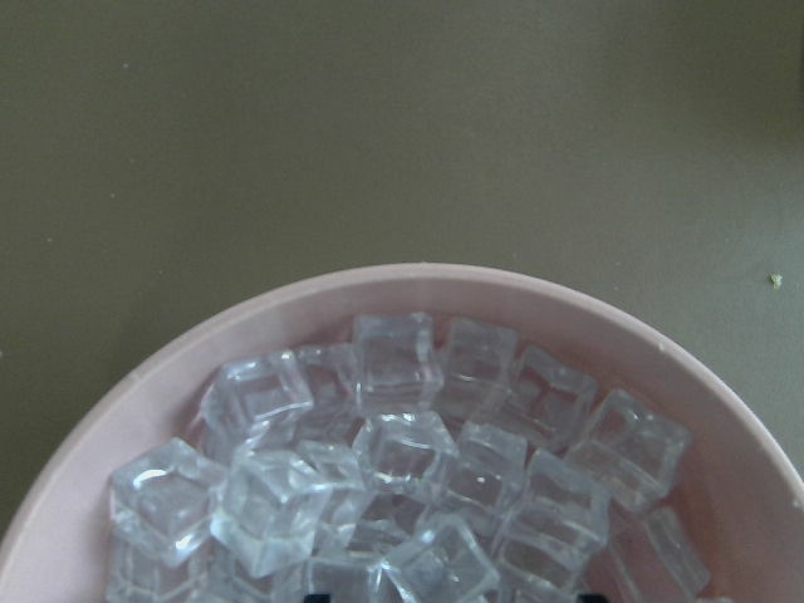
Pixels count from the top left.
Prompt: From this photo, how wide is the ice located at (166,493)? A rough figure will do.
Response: 3cm

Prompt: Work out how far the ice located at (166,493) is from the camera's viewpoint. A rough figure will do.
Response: 15cm

